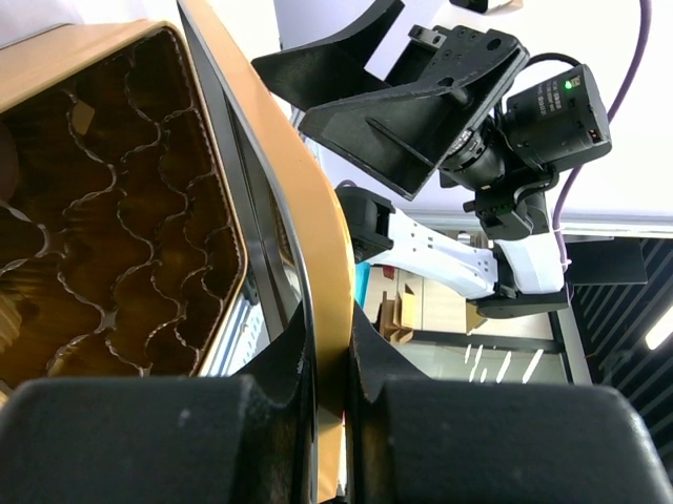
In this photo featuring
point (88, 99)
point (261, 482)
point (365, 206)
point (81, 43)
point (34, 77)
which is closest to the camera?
point (261, 482)

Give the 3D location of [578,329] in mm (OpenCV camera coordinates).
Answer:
(2453, 761, 4158)

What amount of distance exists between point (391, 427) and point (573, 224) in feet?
3.107

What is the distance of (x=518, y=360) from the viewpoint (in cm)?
432.8

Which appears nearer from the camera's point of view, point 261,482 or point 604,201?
point 261,482

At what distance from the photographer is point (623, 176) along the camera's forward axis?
0.774 m

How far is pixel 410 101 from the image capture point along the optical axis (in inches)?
8.75

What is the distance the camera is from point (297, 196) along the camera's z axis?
0.323ft

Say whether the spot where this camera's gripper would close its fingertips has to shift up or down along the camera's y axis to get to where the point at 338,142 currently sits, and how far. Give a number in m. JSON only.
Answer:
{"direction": "up", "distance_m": 0.078}

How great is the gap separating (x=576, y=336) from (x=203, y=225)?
466.8 centimetres

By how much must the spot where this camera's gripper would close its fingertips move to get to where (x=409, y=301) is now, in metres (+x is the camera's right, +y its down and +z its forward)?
(0.584, 0.365, 3.180)

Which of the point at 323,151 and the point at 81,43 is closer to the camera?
the point at 81,43

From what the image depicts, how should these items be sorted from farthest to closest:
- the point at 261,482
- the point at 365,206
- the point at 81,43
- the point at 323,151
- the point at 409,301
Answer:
the point at 409,301
the point at 323,151
the point at 365,206
the point at 81,43
the point at 261,482

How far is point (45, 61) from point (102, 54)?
20mm

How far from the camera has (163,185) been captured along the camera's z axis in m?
0.232

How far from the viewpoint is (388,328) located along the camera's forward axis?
3.082 m

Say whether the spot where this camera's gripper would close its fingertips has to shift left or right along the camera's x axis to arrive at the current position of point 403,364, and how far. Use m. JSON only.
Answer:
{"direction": "right", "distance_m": 0.017}

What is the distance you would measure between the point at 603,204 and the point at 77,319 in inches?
36.70

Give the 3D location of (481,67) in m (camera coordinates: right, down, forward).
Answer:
(0.077, -0.100, 0.220)

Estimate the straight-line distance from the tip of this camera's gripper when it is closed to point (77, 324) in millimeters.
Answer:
107

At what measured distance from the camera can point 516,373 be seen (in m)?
4.385

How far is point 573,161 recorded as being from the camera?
12.21 inches

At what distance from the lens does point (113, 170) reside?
178mm

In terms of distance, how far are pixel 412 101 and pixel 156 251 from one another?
0.511ft

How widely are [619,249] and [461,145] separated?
79.7 cm

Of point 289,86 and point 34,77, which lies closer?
point 34,77

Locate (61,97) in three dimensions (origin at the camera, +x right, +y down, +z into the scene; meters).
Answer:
(-0.105, -0.060, 0.156)
